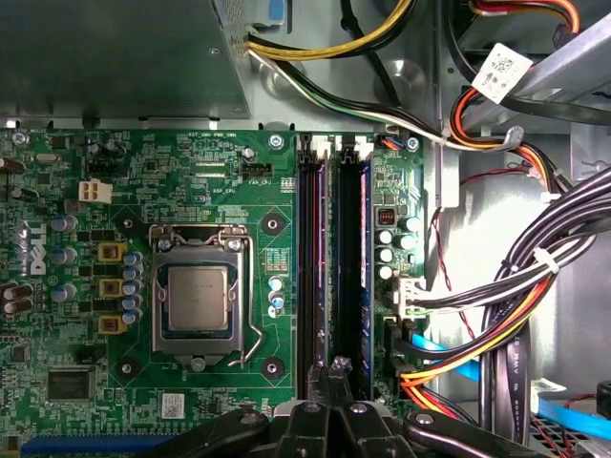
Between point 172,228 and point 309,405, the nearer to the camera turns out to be point 309,405.
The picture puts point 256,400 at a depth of 0.197 m.
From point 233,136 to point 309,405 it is 0.141 m.
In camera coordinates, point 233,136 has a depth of 0.200 m.
